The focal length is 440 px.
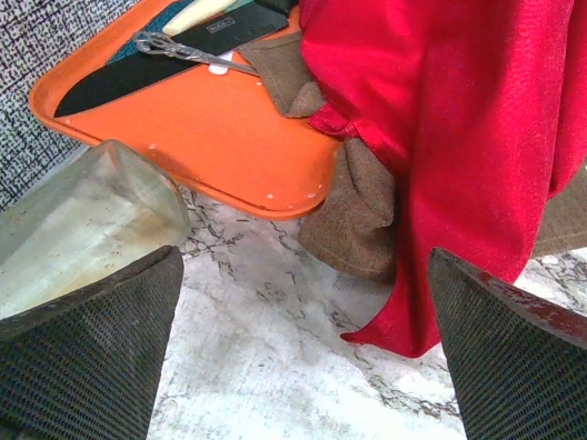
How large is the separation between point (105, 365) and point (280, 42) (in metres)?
0.299

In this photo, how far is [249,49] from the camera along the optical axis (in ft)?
1.096

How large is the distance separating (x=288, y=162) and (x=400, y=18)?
110 millimetres

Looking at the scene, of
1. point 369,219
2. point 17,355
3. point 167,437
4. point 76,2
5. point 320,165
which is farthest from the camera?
point 76,2

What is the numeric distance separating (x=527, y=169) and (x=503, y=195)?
0.015 metres

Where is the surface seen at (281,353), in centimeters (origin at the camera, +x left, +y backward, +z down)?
(0.6, -21.5, 6.5)

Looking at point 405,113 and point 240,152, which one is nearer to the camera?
point 405,113

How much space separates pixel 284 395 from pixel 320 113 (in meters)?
0.159

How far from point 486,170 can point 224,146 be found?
162 mm

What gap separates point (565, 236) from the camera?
255mm

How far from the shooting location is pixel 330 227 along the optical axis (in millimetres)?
226

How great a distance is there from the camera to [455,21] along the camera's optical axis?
0.221 m

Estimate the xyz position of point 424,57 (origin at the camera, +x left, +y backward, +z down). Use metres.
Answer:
(-0.077, -0.250, -0.096)

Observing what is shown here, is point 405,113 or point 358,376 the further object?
point 405,113

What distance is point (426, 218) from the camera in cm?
20.9

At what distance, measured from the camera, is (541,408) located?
0.252 ft

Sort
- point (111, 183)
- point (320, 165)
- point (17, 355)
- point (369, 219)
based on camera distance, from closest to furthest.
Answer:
point (17, 355)
point (369, 219)
point (111, 183)
point (320, 165)

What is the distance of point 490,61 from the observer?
0.585ft

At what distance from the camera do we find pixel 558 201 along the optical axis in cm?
26.8

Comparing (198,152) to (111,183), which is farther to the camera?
(198,152)

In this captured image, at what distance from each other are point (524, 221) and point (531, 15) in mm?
87

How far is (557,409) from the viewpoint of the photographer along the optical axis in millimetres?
72

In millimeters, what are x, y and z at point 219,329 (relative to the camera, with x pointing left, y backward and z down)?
(37, -221, 55)
